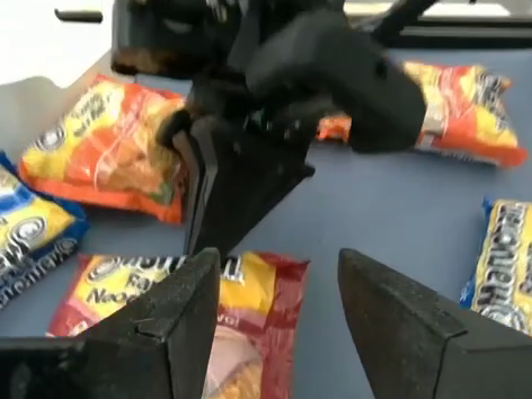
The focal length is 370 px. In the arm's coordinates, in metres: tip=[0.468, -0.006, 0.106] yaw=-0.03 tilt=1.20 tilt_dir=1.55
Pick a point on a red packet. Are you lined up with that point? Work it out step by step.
Red packet: pixel (244, 298)
Where the gripper would land, going straight down: (271, 368)
Offset right in the image ≈ -0.012 m
Offset up in the image ≈ 0.029 m
Image right, in the arm's axes = (cos(yaw), sin(yaw)) = (cos(-0.03), sin(-0.03)) = (1.000, -0.030)
Image up, in the arm's axes = (-sin(yaw), cos(yaw)) = (0.030, 1.000)
Move = offset right · image right + offset up · image up = -0.012 · (1.000, -0.030) + 0.029 · (0.030, 1.000) = (-0.011, 0.029) m
New position = tip + move = (0.468, -0.006) + (-0.011, 0.029) = (0.457, 0.023) m
Distance to move = √((-0.011)² + 0.029²) = 0.031 m
Lined up (within 0.02 m)? 0.031 ≥ 0.02, so no
